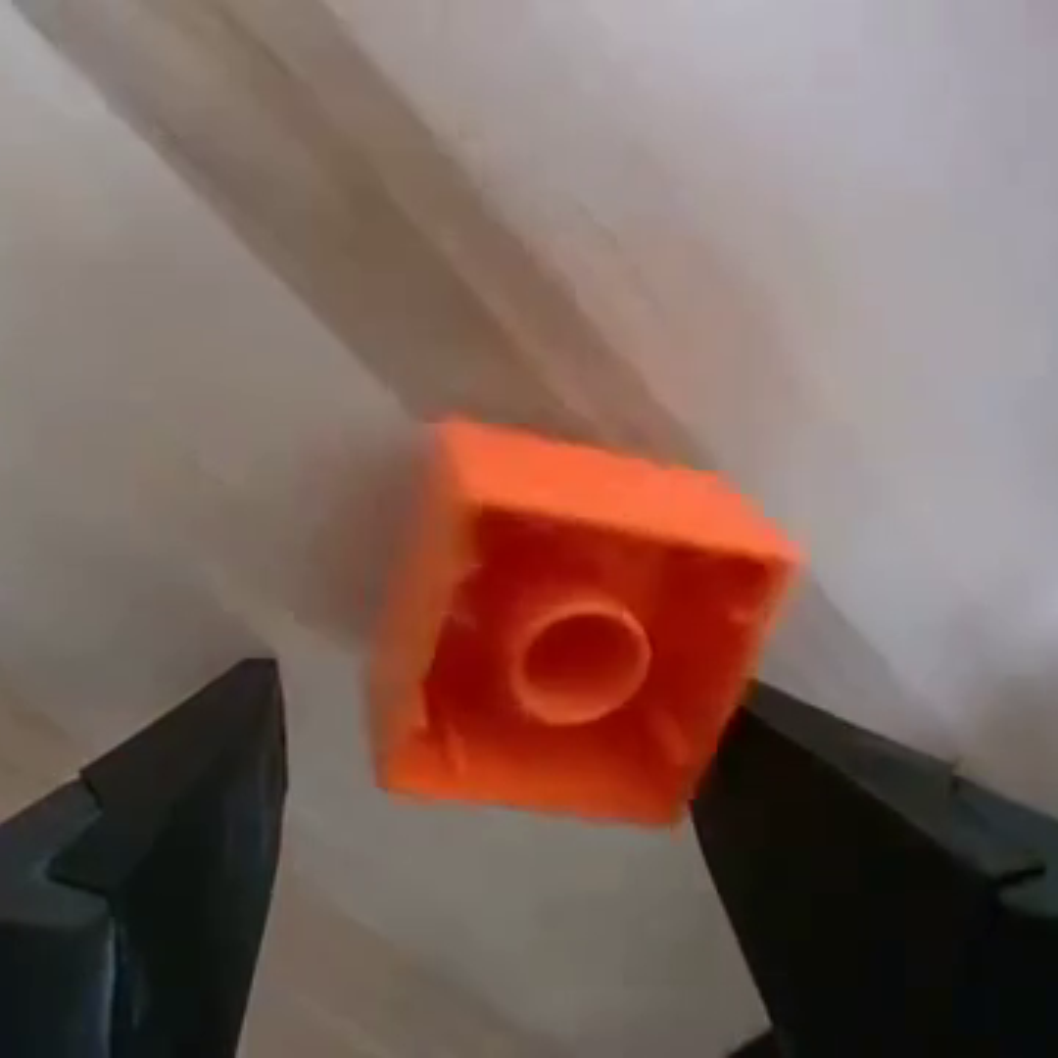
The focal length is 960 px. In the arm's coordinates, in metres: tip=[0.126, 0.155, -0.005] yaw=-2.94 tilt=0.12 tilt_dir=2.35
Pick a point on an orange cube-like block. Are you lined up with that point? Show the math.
Orange cube-like block: pixel (580, 615)
Going straight down, the gripper lands at: (495, 697)
Offset right in the picture ≈ 0.004 m
Offset up in the picture ≈ 0.022 m
Picture right, in the arm's axes = (cos(yaw), sin(yaw)) = (cos(-2.94), sin(-2.94)) = (-0.980, -0.200)
Picture up, in the arm's axes = (-sin(yaw), cos(yaw)) = (0.200, -0.980)
Move = offset right × picture right + offset up × picture up = 0.004 × (-0.980, -0.200) + 0.022 × (0.200, -0.980) = (0.000, -0.022) m
Target = tip + move = (0.126, 0.155) + (0.000, -0.022) = (0.126, 0.133) m
Distance to move = √(0.000² + (-0.022)²) = 0.022 m
Lined up (within 0.02 m)? 0.022 ≥ 0.02, so no
